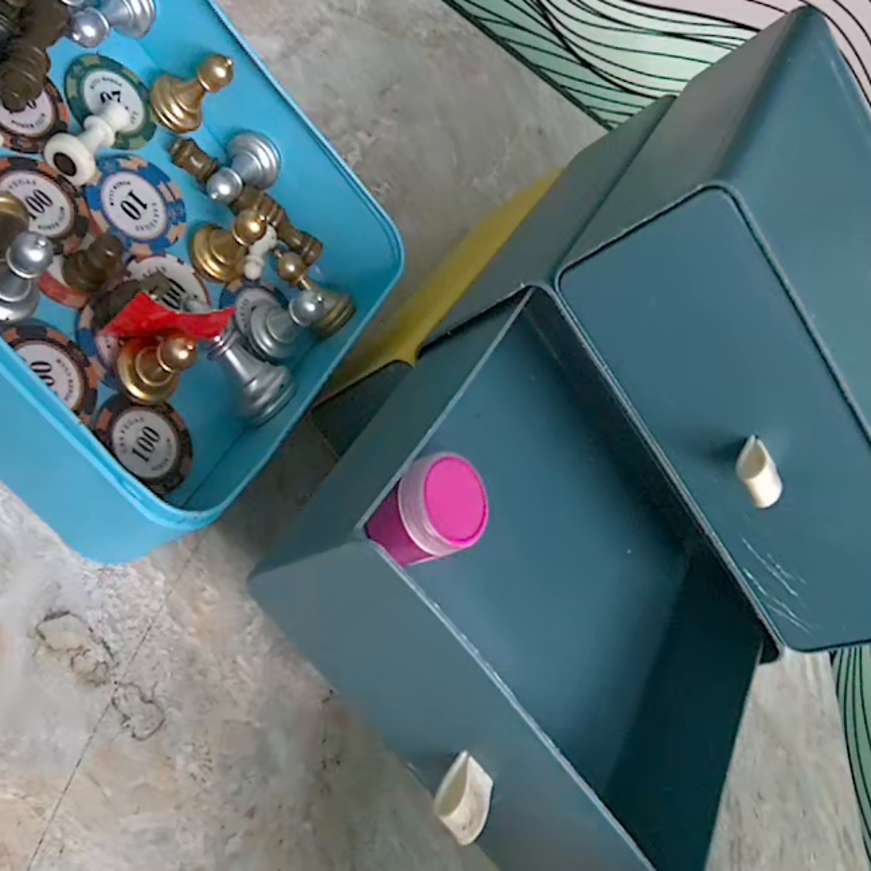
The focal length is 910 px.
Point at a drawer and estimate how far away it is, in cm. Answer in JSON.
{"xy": [687, 312], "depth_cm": 31.2}
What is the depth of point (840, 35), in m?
0.728
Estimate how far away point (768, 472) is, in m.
0.315
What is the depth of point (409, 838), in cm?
39.9
